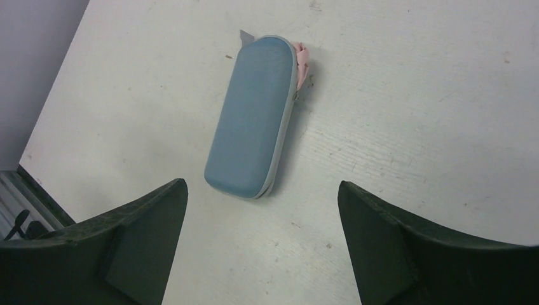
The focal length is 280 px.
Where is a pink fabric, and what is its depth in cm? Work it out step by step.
Location: (302, 52)
Endpoints: (300, 42), (303, 81)
Span in pixels = sqrt((303 - 300)^2 + (81 - 42)^2) = 39 px
Real span: about 4.1 cm
Depth = focal length * real span / span in pixels = 280 * 4.1 / 39 = 29.4 cm
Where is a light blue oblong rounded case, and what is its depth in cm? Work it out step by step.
Location: (242, 163)
Endpoints: (234, 195), (275, 36)
Span in pixels = sqrt((275 - 234)^2 + (195 - 36)^2) = 164 px
Real span: about 17.4 cm
Depth = focal length * real span / span in pixels = 280 * 17.4 / 164 = 29.7 cm
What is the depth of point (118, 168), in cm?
43.6
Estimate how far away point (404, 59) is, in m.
0.284
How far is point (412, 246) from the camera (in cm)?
7.5
